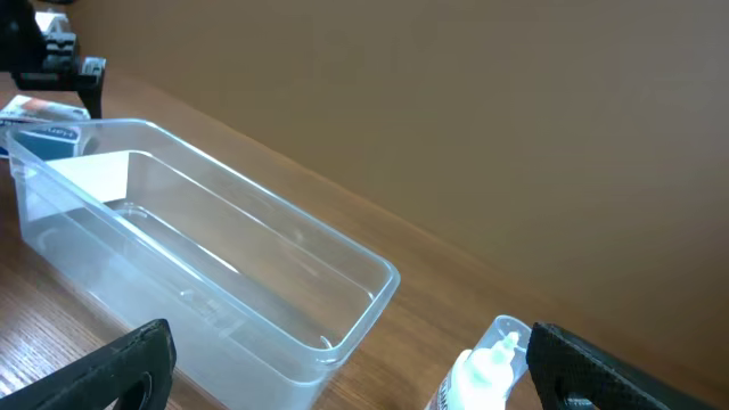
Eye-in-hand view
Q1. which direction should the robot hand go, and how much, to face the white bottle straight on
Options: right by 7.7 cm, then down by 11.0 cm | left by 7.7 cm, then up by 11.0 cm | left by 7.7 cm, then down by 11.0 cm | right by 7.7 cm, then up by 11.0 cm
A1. right by 7.7 cm, then down by 11.0 cm

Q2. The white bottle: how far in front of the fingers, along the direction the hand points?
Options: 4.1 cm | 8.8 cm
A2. 8.8 cm

